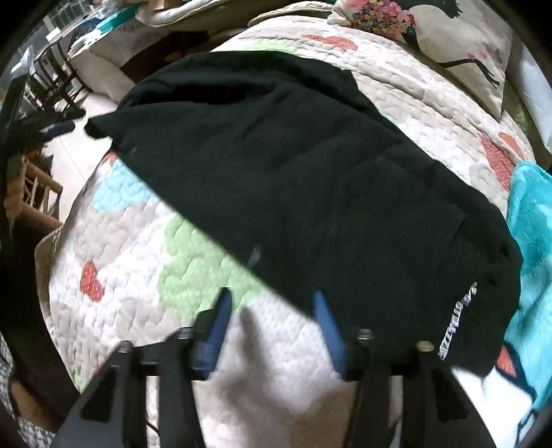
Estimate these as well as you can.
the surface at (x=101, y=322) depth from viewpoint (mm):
139
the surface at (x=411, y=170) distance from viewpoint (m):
0.15
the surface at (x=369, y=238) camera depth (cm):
14
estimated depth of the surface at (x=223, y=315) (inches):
4
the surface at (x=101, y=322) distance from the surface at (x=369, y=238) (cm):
24
